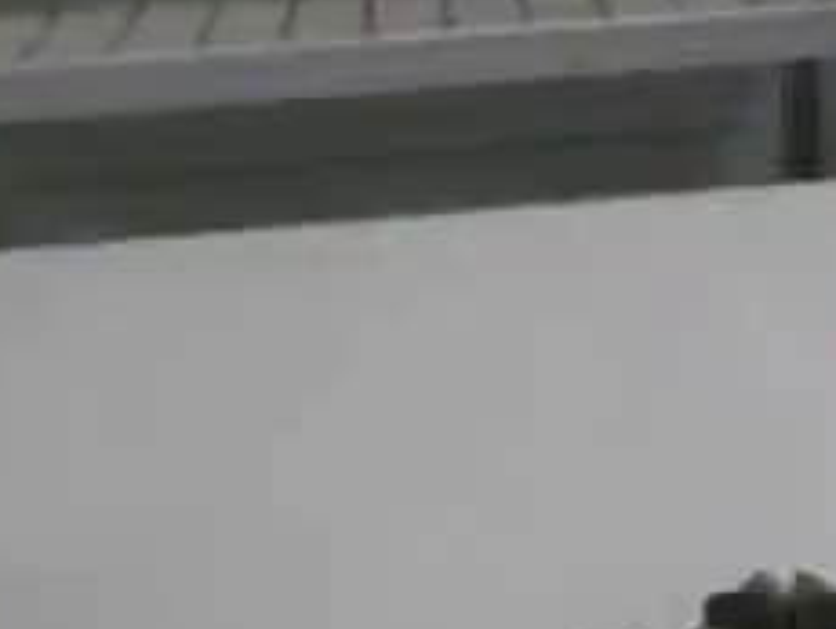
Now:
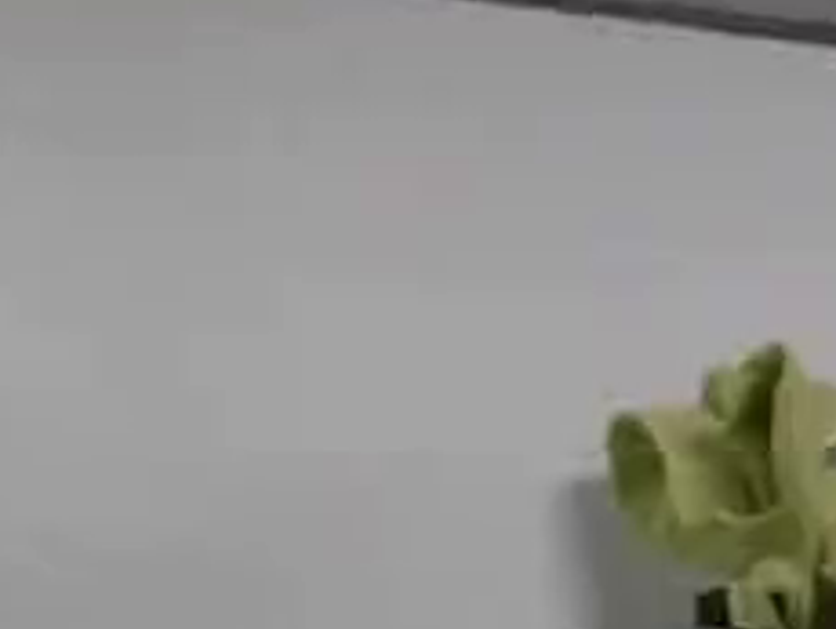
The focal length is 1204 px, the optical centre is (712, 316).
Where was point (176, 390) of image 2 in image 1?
out of view
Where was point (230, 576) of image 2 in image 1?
out of view
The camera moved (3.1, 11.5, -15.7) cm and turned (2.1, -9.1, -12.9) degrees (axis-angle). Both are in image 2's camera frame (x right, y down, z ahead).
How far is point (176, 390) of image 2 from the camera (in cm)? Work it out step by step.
Match in image 1: out of view, so can't triangulate
Depth ≈ 27.4 cm
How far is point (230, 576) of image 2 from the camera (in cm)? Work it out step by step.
Match in image 1: out of view, so can't triangulate
Depth ≈ 22.3 cm
